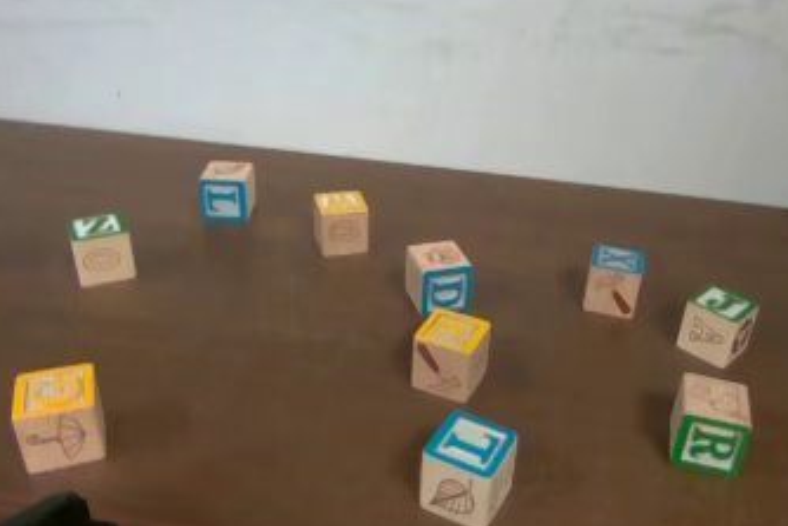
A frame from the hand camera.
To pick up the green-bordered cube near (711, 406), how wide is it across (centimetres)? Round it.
3 centimetres
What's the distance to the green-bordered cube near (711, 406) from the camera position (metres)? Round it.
0.35 metres
